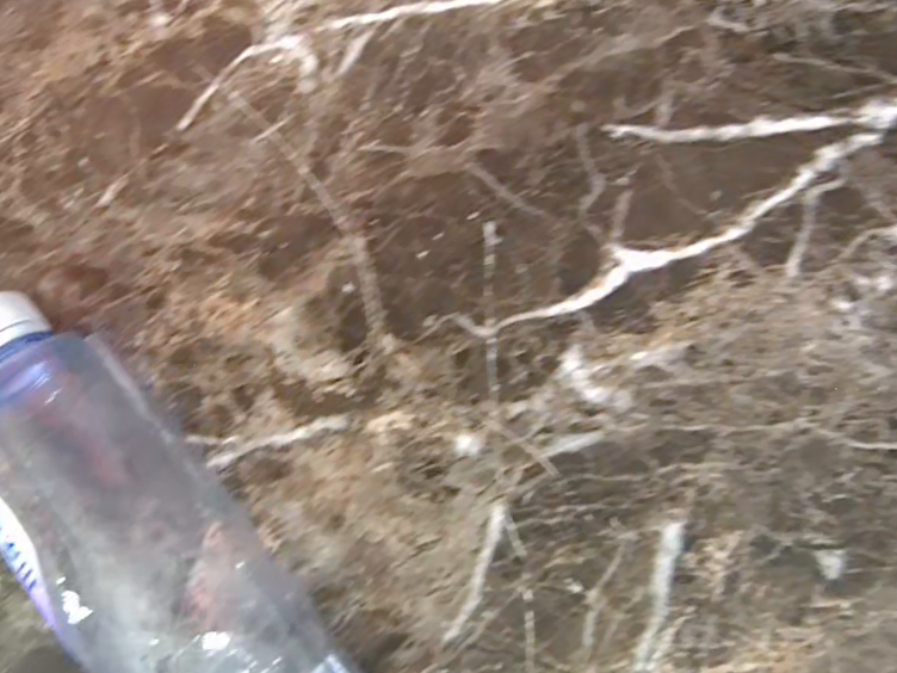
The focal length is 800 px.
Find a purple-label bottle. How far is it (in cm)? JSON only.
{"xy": [171, 590], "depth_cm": 20.3}
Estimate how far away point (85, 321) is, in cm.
28.1
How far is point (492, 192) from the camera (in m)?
0.282
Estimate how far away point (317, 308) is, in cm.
27.6
